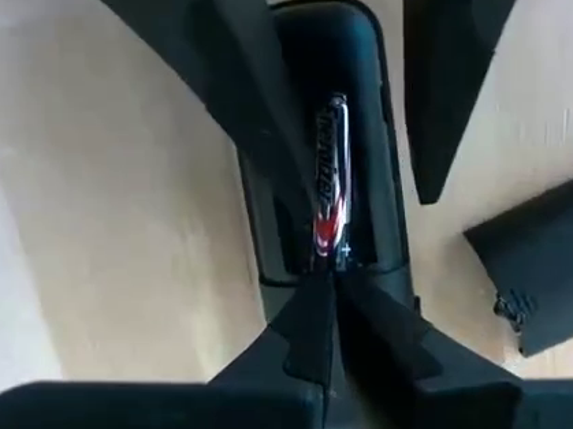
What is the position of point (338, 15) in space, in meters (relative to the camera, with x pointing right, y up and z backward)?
(0.012, 0.046, -0.101)

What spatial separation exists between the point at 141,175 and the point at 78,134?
0.069 feet

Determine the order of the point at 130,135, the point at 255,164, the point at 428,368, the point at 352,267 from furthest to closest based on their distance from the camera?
the point at 130,135
the point at 352,267
the point at 255,164
the point at 428,368

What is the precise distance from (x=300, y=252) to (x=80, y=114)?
74 mm

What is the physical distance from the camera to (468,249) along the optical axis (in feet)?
0.404

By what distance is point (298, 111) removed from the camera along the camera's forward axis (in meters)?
0.094

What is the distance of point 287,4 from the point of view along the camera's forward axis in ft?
0.362

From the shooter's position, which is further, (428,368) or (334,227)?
(334,227)

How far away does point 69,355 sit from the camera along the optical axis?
139mm

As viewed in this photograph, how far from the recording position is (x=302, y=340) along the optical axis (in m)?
0.068

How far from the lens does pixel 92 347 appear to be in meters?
0.138

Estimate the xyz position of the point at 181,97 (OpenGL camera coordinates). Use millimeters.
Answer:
(-29, 32, -123)

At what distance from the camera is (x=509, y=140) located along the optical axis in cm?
11.7

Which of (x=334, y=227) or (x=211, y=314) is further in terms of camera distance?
(x=211, y=314)

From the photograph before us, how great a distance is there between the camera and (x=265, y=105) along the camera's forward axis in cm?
7.6

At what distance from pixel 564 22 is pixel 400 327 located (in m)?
0.094

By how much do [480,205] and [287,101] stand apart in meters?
0.067

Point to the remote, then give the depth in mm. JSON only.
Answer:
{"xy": [317, 149], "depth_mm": 101}
